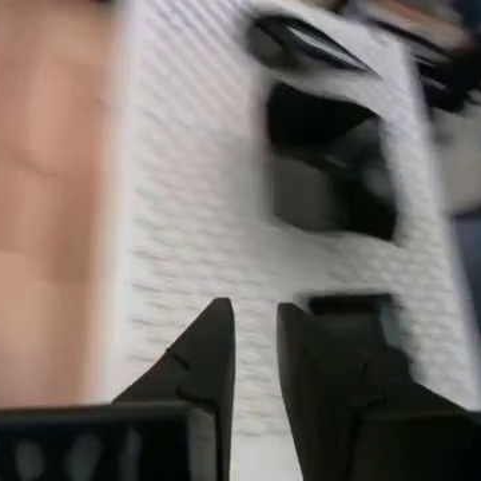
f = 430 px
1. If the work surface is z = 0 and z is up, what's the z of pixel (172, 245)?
0.0 cm
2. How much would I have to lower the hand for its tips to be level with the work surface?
9.6 cm
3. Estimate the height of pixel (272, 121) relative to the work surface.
2.1 cm
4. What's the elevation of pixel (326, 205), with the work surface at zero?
1.7 cm
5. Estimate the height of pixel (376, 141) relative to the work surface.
3.4 cm
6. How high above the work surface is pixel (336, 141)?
1.8 cm
